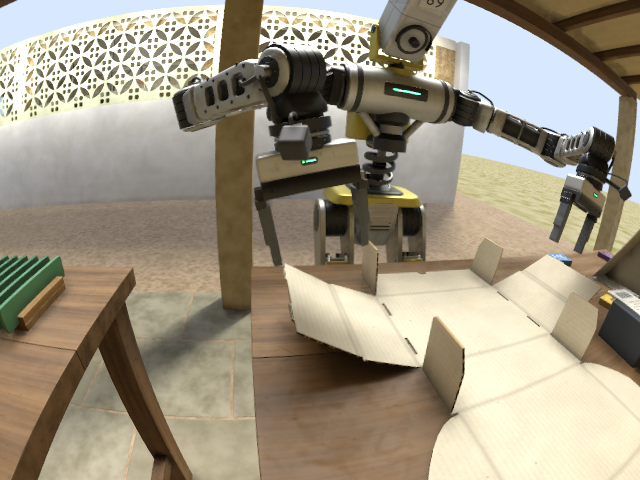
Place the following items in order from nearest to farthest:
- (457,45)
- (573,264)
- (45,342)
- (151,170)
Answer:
(45,342)
(573,264)
(151,170)
(457,45)

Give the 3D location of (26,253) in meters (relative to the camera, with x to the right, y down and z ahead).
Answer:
(-3.033, 0.140, 2.138)

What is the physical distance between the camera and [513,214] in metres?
5.134

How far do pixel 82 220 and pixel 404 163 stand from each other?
4.929 meters

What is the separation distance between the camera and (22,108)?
3.159 meters

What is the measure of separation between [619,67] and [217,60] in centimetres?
522.8

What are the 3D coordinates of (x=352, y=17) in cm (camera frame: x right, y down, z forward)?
(51.1, -349.6, 392.8)

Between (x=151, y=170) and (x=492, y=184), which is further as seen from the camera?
(x=492, y=184)

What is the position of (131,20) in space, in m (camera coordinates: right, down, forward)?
(-2.898, -3.374, 3.230)

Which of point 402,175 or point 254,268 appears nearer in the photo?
point 254,268

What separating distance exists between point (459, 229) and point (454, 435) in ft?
13.029

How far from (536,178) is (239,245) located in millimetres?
23331

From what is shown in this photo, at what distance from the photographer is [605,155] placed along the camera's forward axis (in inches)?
15.29

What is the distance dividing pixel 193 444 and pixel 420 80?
1396 mm

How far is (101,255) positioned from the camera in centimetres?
232.2

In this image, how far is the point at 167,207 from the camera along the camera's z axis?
3914 mm

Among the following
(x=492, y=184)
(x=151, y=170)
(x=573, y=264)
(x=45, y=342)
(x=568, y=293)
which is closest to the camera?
(x=45, y=342)

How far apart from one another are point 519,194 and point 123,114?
10148 mm

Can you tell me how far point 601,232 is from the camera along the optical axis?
8.640 ft

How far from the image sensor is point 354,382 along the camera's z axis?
1.075 ft

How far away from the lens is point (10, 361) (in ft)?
0.788

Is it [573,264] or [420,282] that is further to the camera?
[573,264]

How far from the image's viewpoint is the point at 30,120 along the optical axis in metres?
3.212
